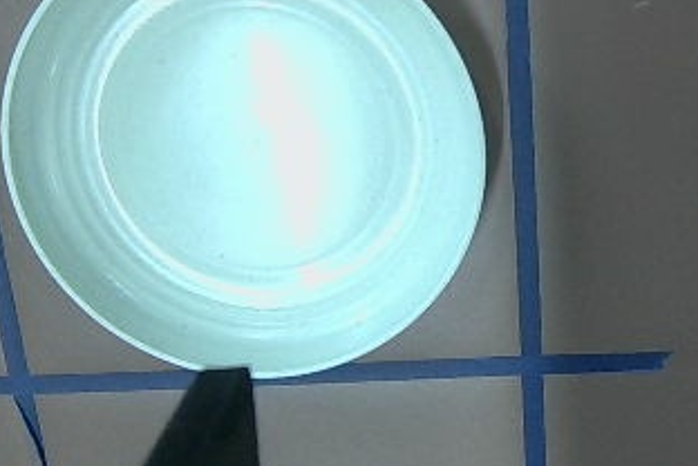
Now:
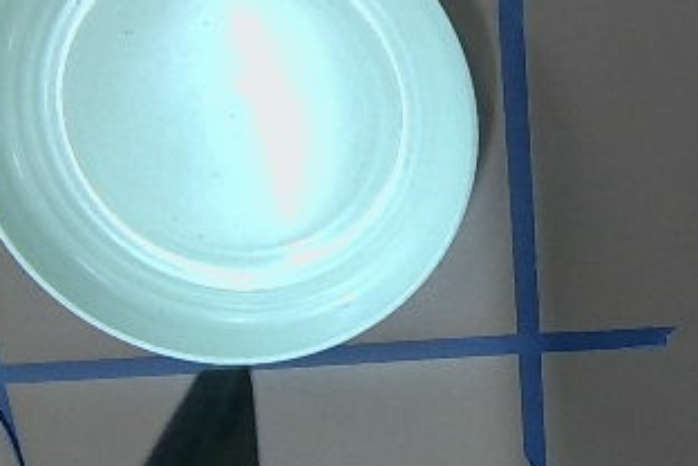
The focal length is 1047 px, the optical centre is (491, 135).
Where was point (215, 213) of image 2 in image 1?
[238, 235]
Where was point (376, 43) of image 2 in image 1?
[392, 77]
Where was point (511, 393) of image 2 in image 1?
[513, 413]
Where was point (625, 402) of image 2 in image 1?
[623, 423]
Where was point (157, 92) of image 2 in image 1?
[187, 120]
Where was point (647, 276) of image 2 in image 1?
[645, 302]
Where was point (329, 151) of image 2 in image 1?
[346, 177]
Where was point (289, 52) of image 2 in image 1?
[311, 84]
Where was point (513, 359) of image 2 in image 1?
[516, 380]
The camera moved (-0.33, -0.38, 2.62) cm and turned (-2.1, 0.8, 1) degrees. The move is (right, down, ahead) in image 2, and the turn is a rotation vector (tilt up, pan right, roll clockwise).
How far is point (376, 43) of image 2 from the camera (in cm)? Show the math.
Same point in image 1: (392, 77)
Lens distortion: small
Corrected for the turn = (392, 77) rotated by (2.1, -0.8, -1) degrees = (376, 40)
Disparity in y = 40 − 43 = -3 px, too small to triangulate
Depth ≈ 40.3 cm
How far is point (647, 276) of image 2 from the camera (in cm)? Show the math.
Same point in image 1: (645, 302)
Lens distortion: small
Corrected for the turn = (645, 302) rotated by (2.1, -0.8, -1) degrees = (632, 260)
Disparity in y = 260 − 276 = -16 px
Pixels from centre = 260 − 135 = 125 px
Depth = (focal length × move down − pixels from centre × move ahead) ÷ disparity = (1047 × (-0.38) − 125 × 2.62) ÷ (-16) = (-397.86 − 327.5) ÷ (-16) = -725.36 ÷ (-16) = 45.3 cm
